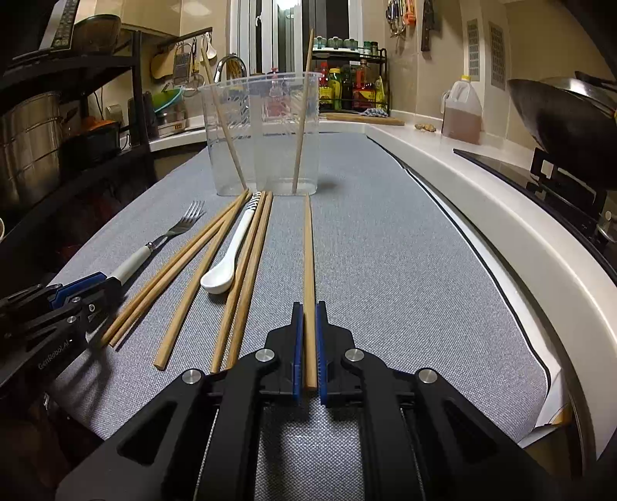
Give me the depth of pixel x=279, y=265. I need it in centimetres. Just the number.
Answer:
18.0
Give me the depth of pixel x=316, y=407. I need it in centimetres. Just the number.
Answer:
9.3
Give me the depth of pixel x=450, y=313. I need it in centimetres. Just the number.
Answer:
13.4
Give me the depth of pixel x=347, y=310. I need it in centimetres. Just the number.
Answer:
14.3
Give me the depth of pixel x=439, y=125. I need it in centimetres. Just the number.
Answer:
72.3
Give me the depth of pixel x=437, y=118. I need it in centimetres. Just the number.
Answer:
71.3
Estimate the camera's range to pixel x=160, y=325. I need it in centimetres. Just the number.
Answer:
12.9
